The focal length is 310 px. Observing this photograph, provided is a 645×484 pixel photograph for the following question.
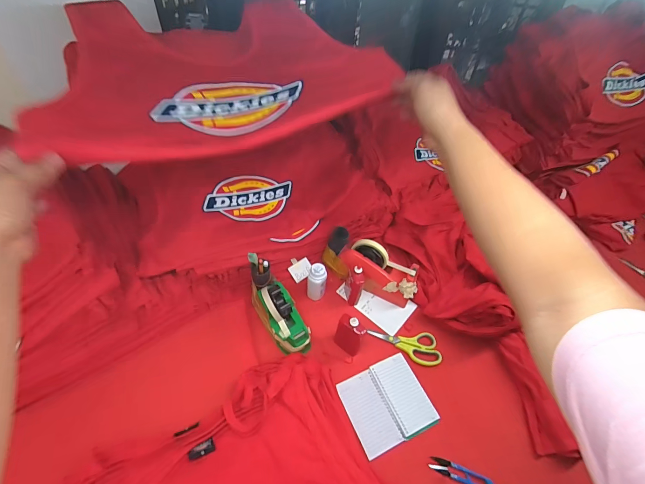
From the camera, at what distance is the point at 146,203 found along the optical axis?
2.697 feet

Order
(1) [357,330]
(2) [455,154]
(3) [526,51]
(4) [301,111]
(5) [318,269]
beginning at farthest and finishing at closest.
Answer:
(3) [526,51] > (5) [318,269] > (1) [357,330] > (4) [301,111] > (2) [455,154]

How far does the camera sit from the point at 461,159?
37.3 centimetres

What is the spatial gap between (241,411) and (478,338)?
49.2 cm

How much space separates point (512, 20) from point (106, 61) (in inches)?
70.62

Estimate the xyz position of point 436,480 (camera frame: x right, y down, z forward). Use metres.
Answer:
(0.194, 0.406, 0.532)

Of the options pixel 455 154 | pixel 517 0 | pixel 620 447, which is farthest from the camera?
pixel 517 0

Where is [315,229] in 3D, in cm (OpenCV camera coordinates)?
(-1.7, -3.1, 77.9)

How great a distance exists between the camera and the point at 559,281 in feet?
0.925

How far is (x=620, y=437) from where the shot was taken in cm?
19.1

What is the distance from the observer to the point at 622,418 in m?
0.196

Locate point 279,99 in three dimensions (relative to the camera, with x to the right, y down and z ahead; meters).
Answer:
(-0.070, -0.233, 0.509)

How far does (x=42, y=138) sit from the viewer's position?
1.148 feet

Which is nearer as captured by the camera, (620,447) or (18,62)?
(620,447)

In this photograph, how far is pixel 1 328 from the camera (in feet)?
0.826

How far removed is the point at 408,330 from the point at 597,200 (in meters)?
0.722

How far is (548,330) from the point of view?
267 mm

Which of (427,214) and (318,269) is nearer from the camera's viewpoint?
(318,269)

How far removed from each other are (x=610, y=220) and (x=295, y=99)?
3.221ft

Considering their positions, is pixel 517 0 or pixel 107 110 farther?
pixel 517 0

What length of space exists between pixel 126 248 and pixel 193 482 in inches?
17.56

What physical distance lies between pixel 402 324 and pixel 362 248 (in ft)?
0.642

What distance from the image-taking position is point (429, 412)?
1.949ft
